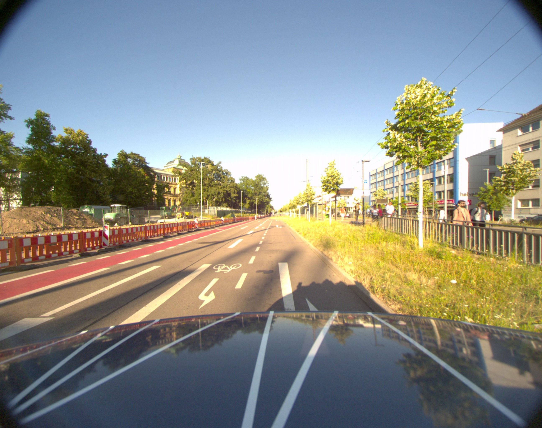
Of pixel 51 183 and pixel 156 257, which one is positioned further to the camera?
pixel 51 183

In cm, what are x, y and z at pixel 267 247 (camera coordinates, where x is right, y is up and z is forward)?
(-22, -156, 934)

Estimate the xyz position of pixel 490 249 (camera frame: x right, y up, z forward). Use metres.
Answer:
(5.82, -0.88, 5.07)

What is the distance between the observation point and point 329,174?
15140mm

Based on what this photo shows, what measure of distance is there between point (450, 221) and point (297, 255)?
542cm

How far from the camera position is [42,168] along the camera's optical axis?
30193 mm

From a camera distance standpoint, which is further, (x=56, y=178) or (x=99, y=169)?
(x=99, y=169)

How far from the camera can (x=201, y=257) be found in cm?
773

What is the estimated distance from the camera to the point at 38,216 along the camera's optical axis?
15.7 metres

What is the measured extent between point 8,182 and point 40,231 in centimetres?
4173

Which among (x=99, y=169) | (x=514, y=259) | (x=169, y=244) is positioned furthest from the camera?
(x=99, y=169)

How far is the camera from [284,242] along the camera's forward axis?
10703 mm

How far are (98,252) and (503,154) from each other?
172 ft

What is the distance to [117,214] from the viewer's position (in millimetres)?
23004

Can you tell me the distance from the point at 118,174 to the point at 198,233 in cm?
3691

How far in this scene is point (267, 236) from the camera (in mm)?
13805

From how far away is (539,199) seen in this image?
87.5 feet

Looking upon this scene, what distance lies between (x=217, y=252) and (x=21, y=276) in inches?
238

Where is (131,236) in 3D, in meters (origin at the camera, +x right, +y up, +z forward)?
(-8.50, -1.22, 11.54)

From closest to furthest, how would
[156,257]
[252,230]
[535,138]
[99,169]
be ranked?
1. [156,257]
2. [252,230]
3. [535,138]
4. [99,169]

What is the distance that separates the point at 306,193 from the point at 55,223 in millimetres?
24838

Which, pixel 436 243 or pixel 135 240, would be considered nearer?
pixel 436 243

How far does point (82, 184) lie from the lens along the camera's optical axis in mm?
36791
